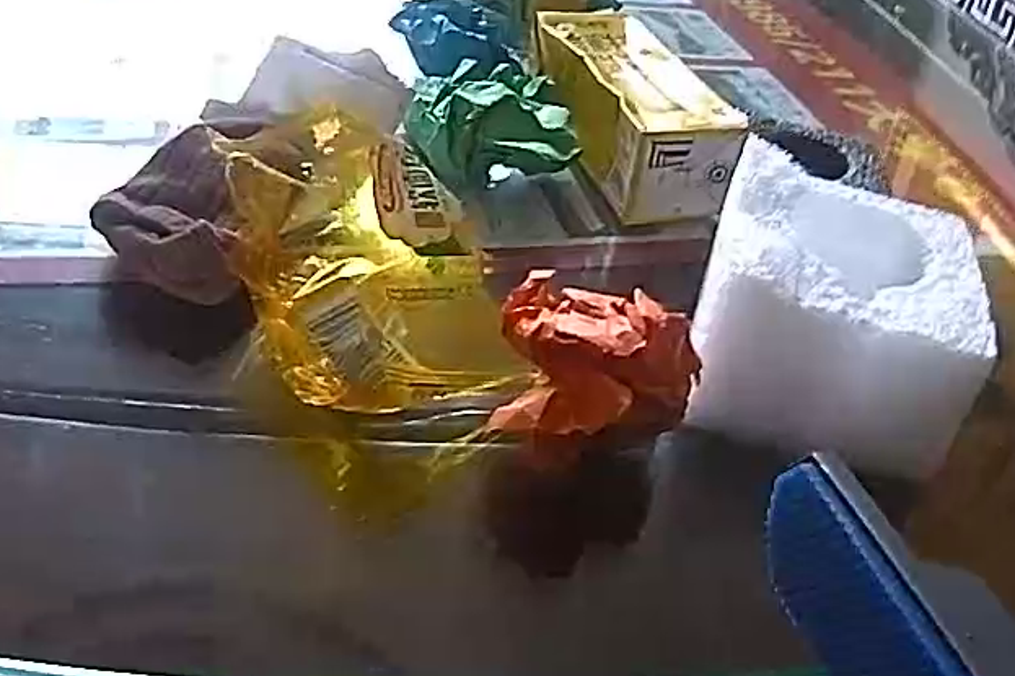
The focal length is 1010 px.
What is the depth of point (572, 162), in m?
0.372
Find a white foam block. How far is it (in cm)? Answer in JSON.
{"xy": [844, 318], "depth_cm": 24.2}
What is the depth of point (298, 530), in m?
0.239
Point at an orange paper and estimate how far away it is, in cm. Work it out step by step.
Pixel: (618, 362)
Endpoints: (516, 351), (700, 367)
Size in the image = √((700 − 516)² + (367 − 351)²) = 185 px
True size ≈ 4.8 cm
Depth = focal length × true size / size in the image = 1010 × 4.8 / 185 = 26.2 cm
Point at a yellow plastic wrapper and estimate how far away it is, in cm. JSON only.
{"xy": [382, 324], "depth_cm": 26.2}
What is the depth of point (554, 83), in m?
0.428
